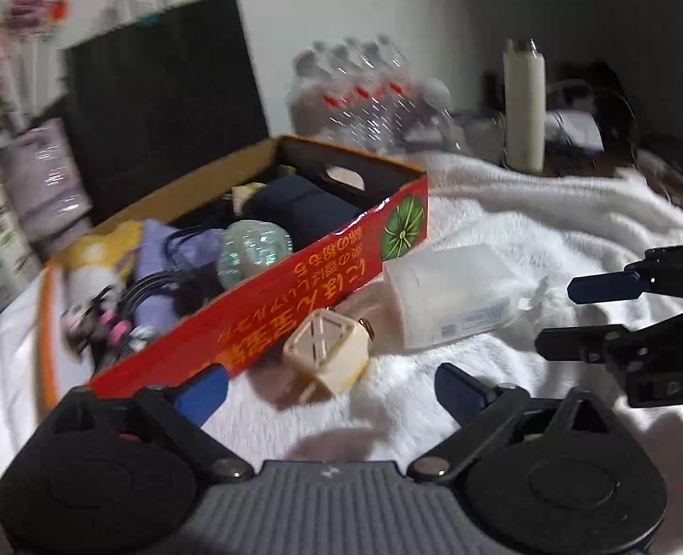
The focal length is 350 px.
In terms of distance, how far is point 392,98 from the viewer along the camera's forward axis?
0.54 metres

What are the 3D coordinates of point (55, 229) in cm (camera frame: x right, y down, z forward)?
(-37.5, -6.4, 33.5)

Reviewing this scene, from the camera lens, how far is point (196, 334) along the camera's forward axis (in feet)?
0.59

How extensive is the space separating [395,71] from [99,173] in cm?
50.2

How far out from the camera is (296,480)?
0.06 meters

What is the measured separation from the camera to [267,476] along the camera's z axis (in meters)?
0.06

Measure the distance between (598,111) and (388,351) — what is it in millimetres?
795

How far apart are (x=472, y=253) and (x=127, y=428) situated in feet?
0.73

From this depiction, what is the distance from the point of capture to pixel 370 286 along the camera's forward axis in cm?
26.5

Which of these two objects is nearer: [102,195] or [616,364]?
[616,364]

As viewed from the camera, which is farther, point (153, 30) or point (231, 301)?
point (153, 30)

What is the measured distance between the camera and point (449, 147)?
38.6cm

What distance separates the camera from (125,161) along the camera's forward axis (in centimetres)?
35.9

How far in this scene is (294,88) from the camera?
1.685ft

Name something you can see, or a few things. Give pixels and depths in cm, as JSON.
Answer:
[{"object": "cream lattice cube", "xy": [326, 361], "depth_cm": 19.1}, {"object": "red cardboard box", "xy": [289, 291], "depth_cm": 21.6}, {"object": "translucent plastic case", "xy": [447, 296], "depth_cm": 20.4}]

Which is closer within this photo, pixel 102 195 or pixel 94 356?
pixel 94 356

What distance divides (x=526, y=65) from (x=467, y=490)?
1.709 ft

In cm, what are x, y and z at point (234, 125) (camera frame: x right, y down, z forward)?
(-13.7, -19.7, 40.1)
